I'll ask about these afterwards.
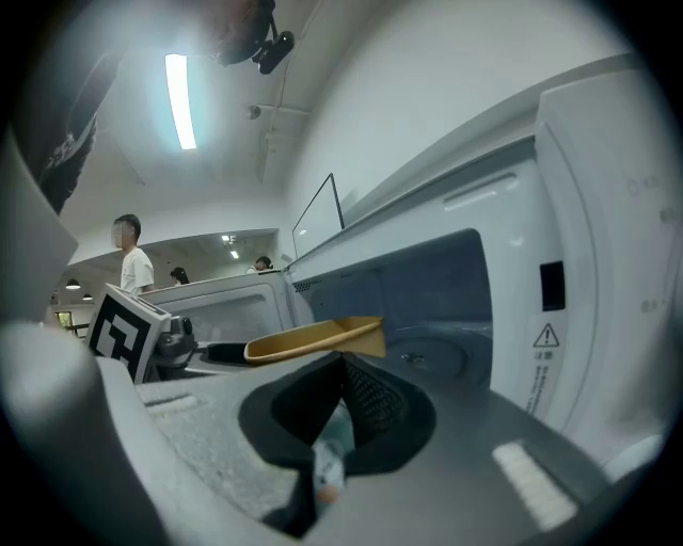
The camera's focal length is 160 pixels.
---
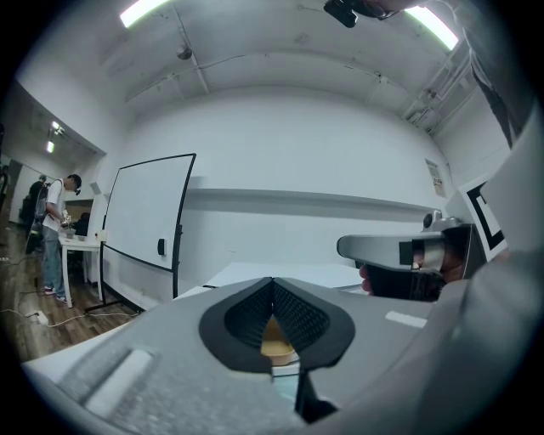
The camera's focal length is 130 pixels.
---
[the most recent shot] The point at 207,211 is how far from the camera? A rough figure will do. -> 4 ft
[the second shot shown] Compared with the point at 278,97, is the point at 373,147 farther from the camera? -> No
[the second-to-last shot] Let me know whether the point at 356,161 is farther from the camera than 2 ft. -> Yes
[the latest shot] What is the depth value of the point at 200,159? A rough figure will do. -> 4 ft
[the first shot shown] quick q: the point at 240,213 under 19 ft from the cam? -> Yes
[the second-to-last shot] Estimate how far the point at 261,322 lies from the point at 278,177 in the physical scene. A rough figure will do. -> 11 ft
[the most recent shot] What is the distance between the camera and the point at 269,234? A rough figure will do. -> 4 ft
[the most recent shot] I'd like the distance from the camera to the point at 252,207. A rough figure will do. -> 4 ft
